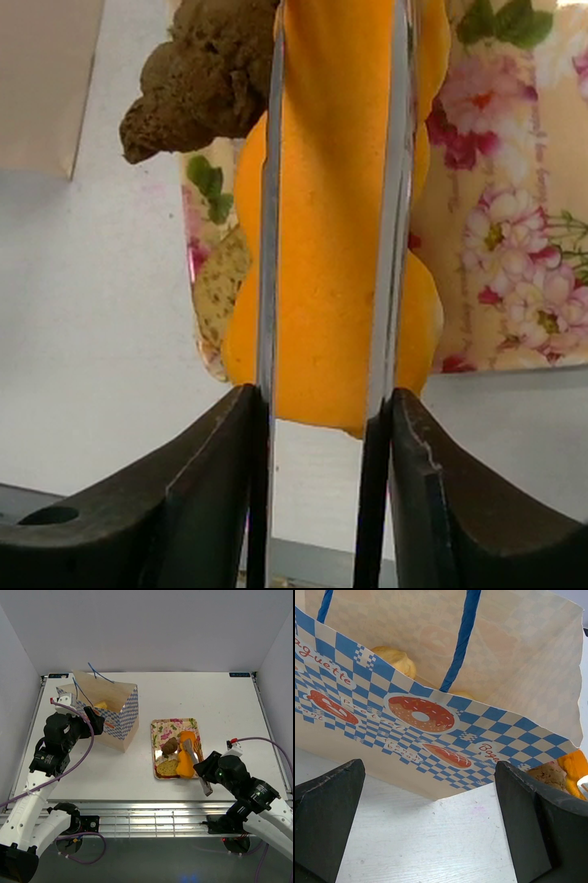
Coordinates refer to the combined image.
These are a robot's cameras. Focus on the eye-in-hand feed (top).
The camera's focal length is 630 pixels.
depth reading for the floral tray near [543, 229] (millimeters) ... 227
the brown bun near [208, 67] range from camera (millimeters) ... 221
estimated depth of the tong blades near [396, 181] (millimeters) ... 155
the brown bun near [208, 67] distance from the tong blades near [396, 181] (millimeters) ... 97
